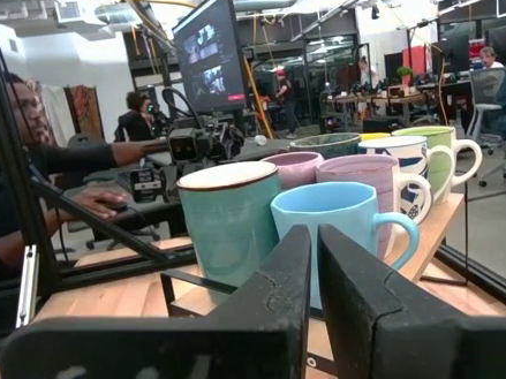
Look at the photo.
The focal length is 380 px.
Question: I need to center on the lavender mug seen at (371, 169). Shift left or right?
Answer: Right, judging by the image.

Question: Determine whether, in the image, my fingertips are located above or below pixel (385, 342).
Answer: The fingertips appear above pixel (385, 342) in the image.

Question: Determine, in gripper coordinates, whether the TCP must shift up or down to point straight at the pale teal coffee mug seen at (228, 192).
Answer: In the gripper's own frame, the vertical direction toward the pale teal coffee mug seen at (228, 192) is down.

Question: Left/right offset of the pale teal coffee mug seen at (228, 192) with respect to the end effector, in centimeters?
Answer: Roughly 5.4 centimeters to the left for the pale teal coffee mug seen at (228, 192).

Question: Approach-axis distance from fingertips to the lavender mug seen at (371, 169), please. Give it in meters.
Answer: 0.254 meters forward.

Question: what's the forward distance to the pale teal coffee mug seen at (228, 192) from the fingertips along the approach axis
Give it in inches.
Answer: About 7.3 inches, forward only.

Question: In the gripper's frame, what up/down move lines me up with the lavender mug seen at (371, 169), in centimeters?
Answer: The up/down move of the end effector in its own frame that lines it up with the lavender mug seen at (371, 169) is 7.1 centimeters down.

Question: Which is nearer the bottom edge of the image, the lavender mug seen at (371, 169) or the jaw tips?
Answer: The jaw tips are closer to the bottom edge than the lavender mug seen at (371, 169).

